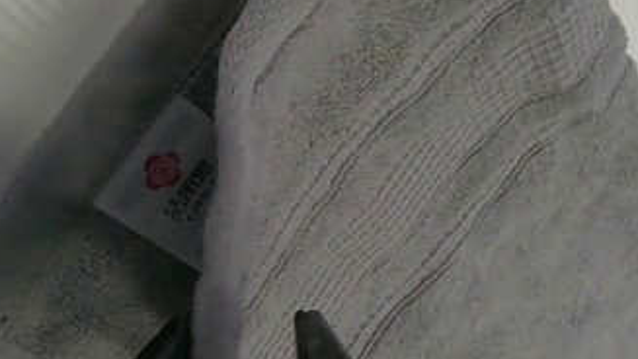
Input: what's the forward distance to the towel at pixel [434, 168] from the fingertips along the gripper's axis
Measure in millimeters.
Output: approx. 66 millimeters
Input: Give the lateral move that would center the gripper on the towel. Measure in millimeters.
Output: 48 millimeters right
